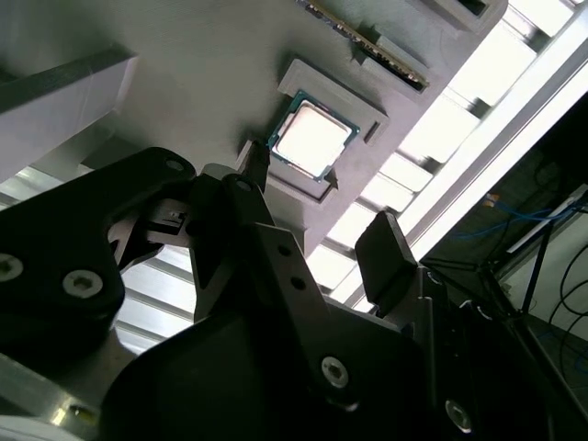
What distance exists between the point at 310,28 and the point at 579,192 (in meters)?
1.005

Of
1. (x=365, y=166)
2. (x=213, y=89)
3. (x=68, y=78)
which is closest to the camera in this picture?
(x=68, y=78)

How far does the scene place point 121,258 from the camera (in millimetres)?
97

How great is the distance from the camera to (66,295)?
0.061m

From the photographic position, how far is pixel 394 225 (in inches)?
5.96

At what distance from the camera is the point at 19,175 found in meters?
0.227

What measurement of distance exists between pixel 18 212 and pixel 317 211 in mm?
174

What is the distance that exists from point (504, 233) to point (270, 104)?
1.315m

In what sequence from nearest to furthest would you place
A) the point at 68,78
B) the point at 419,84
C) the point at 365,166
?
1. the point at 68,78
2. the point at 419,84
3. the point at 365,166

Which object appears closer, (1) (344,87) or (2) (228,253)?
(2) (228,253)

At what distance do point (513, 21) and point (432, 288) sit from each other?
148mm

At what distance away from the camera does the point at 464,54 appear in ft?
0.587

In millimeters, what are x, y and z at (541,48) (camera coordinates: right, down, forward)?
(127, -86, 183)

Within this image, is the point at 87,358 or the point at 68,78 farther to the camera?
the point at 68,78

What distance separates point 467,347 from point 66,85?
0.156 meters

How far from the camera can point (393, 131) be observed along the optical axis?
20.1 centimetres

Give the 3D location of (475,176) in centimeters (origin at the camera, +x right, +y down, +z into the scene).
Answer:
(11.2, -2.5, 22.2)

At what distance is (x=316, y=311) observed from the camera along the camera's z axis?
0.253 feet

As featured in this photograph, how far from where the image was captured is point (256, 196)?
0.378ft

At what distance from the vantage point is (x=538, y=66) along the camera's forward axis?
188mm

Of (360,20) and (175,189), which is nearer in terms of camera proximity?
(175,189)

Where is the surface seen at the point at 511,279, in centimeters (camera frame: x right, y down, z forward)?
(72.6, 20.7, 120.0)

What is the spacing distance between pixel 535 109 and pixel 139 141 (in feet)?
0.730
